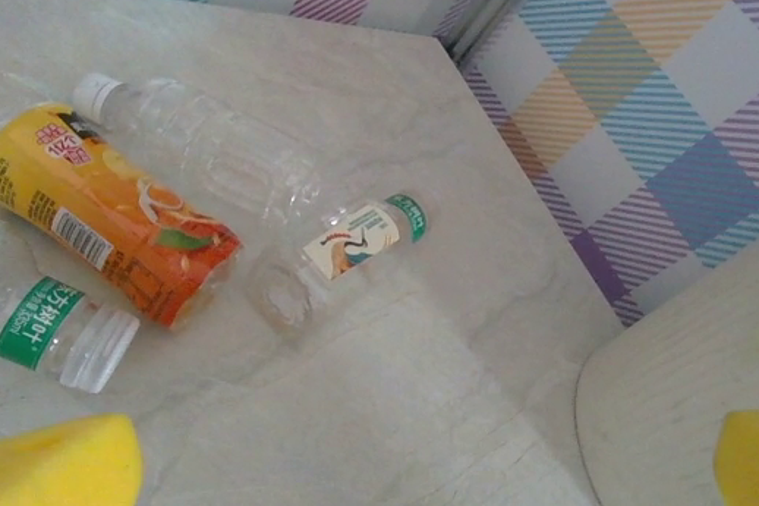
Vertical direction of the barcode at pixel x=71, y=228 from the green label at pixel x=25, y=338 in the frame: up
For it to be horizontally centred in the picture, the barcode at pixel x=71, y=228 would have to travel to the right.
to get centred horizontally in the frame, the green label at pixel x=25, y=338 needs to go right.
